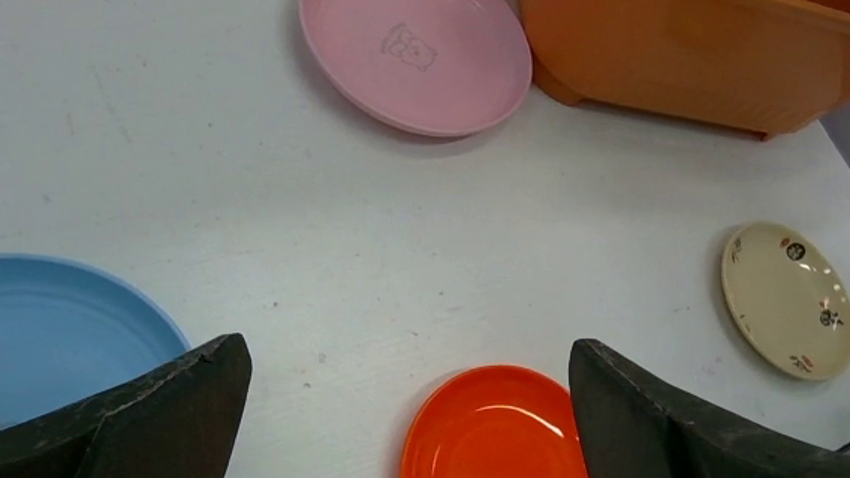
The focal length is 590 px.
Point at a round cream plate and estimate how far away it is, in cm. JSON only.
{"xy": [786, 297], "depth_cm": 53.6}
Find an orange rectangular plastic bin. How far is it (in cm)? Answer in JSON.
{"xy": [636, 27], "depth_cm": 43.3}
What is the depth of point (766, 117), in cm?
56.4
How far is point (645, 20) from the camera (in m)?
0.425
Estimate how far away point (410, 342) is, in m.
0.396
